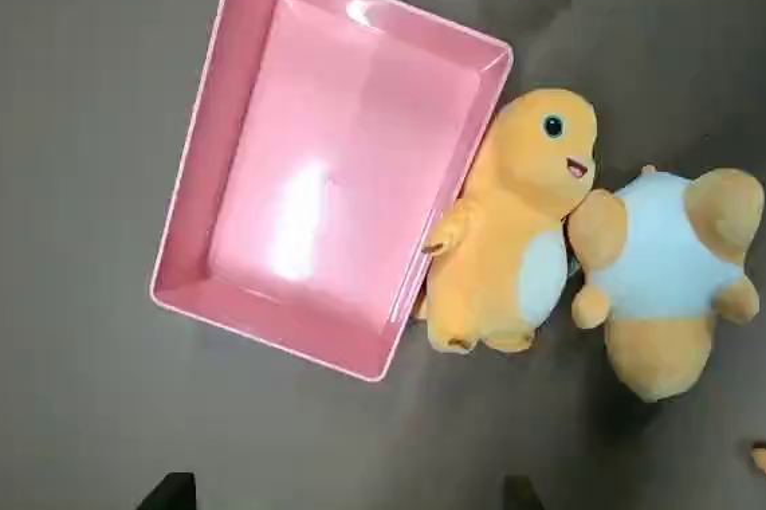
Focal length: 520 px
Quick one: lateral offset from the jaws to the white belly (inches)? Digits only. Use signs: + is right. 5.7
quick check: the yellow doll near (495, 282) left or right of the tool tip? right
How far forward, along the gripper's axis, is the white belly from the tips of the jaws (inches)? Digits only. 12.1
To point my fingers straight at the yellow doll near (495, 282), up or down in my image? up
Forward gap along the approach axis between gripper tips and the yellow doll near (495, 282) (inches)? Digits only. 11.8
